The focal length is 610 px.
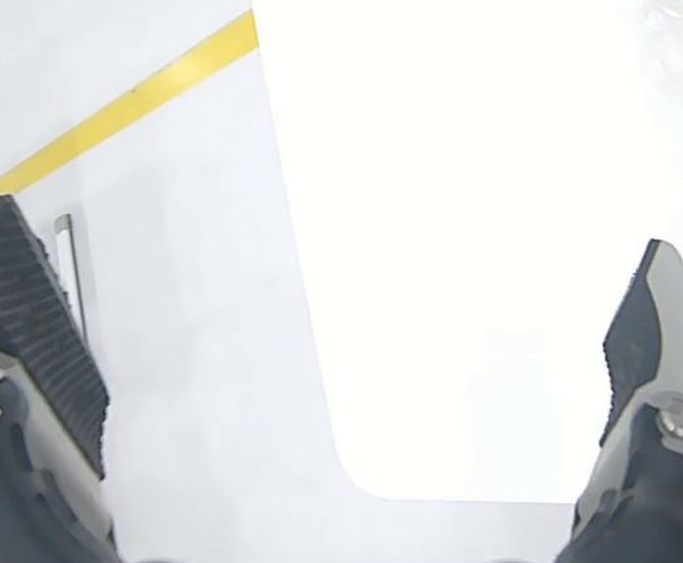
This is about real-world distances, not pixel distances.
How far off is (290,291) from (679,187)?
106.3cm

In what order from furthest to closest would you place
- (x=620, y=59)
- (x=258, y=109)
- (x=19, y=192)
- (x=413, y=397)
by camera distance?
1. (x=19, y=192)
2. (x=258, y=109)
3. (x=413, y=397)
4. (x=620, y=59)

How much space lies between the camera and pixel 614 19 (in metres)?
0.397

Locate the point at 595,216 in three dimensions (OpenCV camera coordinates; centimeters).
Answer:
(17.7, -4.5, 42.0)

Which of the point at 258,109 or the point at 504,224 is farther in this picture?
the point at 258,109

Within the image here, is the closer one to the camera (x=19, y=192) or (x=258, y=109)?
(x=258, y=109)

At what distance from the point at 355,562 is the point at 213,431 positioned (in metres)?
0.473

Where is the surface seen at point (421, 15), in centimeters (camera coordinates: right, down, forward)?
(6.6, -21.8, 48.2)

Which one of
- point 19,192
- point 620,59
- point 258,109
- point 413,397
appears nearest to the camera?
point 620,59

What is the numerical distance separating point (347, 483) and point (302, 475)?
0.407ft

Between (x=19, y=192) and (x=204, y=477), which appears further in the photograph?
(x=19, y=192)

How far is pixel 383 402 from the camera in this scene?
0.536 meters

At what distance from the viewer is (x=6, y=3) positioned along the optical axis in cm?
207.1

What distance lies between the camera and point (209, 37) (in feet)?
4.857

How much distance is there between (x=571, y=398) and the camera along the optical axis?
442 mm

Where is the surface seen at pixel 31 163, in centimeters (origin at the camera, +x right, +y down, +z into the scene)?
(-105.4, -39.8, 201.8)

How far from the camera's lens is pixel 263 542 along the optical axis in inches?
58.69

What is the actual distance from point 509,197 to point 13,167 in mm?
2104

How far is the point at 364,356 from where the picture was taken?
0.544 m

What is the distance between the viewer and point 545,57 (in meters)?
0.427

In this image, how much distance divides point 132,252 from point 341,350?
1311mm

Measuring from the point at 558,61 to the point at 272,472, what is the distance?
1.242m

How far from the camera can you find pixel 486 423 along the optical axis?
18.94 inches
